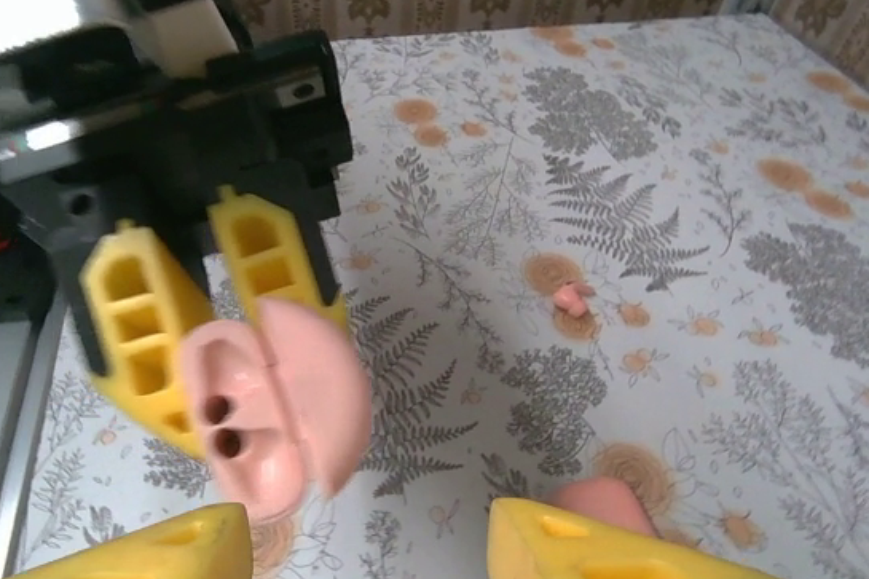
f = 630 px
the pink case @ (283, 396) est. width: 0.041 m.
